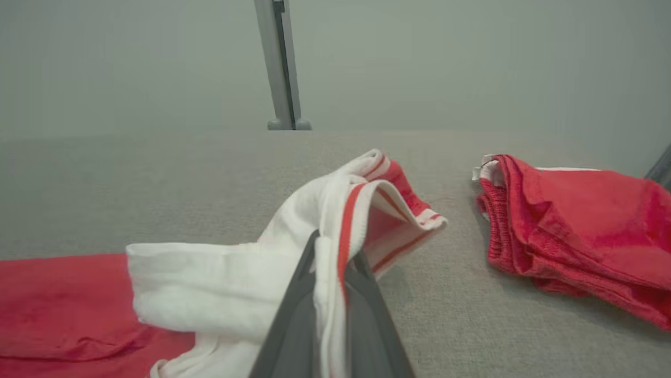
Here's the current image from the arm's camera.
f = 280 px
(1) between the surface at [623, 32] and the surface at [272, 166] which is further from camera
Solution: the surface at [623, 32]
(2) Check whether the surface at [138, 331] lies at a greater depth than the surface at [321, 56].
Solution: no
(3) Looking at this photo, what's the depth of the surface at [454, 10] in centimetres? Write numbers in words.
Solution: fifty-six centimetres
(4) How far is the surface at [272, 166] away from the surface at [51, 373] in centimetres? Write numbers in words.
Solution: twenty-four centimetres
(5) How far away does the surface at [435, 147] sit from the point where this was shot in centimetres? Write numbers in words.
Solution: thirty-six centimetres
